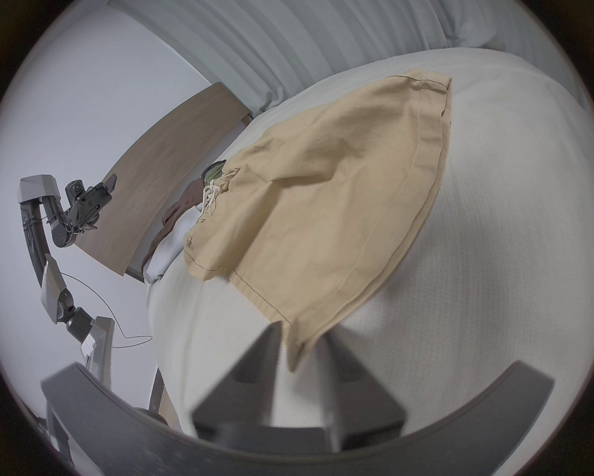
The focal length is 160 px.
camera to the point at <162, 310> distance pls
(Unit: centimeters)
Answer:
26.3 centimeters
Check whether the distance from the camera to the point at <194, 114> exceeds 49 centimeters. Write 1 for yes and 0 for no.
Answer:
1
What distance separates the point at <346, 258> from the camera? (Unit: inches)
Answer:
3.9 inches
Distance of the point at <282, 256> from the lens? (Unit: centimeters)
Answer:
13.4 centimeters
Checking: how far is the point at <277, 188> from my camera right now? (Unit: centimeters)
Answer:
17.5 centimeters
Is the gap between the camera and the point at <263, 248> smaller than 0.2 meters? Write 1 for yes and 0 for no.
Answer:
1
